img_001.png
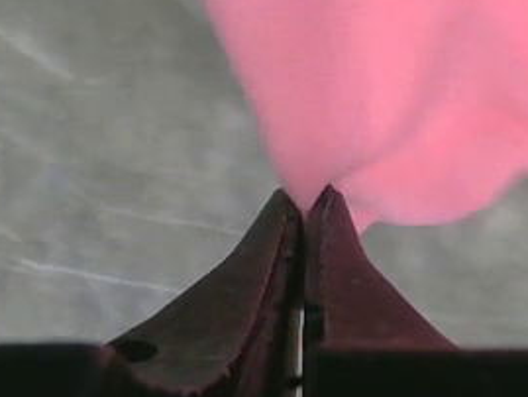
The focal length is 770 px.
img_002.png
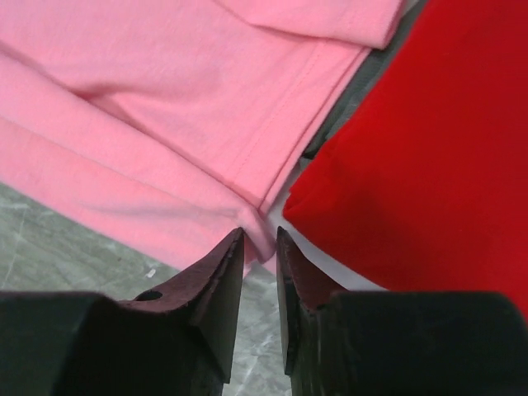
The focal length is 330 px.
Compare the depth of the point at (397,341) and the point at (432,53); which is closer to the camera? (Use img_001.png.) The point at (397,341).
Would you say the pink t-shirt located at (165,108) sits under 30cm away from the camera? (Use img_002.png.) Yes.
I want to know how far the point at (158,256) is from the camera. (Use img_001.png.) 23.1cm.
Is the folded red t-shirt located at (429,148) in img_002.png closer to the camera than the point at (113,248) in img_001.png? Yes.
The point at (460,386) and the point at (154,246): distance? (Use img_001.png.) 20.0cm.
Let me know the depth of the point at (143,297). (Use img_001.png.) 23.7cm.
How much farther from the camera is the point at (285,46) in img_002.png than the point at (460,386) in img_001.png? 13.9cm.
